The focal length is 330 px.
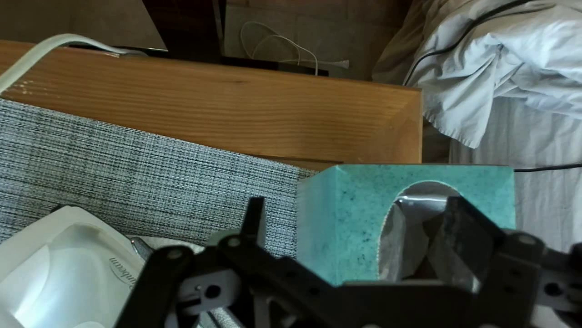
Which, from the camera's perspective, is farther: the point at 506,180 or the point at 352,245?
the point at 506,180

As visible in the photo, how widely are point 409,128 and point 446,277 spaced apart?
0.172 metres

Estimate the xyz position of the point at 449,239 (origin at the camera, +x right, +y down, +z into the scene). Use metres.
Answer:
(0.072, 0.034, 0.155)

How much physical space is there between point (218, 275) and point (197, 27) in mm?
736

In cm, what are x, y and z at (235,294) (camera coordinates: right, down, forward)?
(-2.0, 4.5, 11.7)

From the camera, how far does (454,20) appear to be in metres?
0.479

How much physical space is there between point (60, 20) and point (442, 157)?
1072 mm

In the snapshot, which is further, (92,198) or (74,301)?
(92,198)

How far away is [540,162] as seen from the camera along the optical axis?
1.512 feet

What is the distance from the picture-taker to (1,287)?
169 mm

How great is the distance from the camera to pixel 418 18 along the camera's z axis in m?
0.826

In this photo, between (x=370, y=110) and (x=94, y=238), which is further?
(x=370, y=110)

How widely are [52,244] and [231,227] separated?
0.451ft

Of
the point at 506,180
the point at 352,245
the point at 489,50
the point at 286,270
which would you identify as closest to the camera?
the point at 286,270

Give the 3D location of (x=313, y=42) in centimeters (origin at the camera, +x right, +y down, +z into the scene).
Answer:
(6.3, -38.0, 102.6)

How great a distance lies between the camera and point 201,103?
0.307m

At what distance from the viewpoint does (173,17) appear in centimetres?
70.8

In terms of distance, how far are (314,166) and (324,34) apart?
2.716 ft

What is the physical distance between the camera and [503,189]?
0.622 ft

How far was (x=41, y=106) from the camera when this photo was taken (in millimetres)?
288

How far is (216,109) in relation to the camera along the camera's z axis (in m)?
0.309

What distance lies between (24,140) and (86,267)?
13.6cm

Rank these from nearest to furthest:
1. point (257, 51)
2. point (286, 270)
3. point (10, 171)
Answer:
point (286, 270)
point (10, 171)
point (257, 51)
